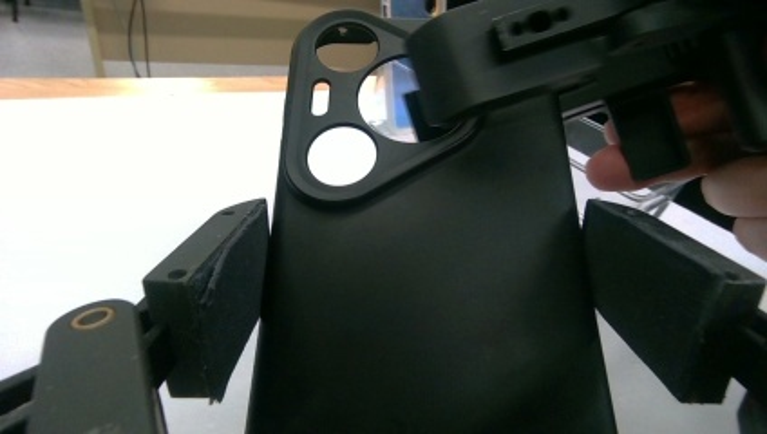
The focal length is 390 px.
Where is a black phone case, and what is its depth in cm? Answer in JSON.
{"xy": [427, 333], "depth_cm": 8.4}
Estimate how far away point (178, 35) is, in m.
1.53
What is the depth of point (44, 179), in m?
0.24
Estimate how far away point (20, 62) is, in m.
1.61
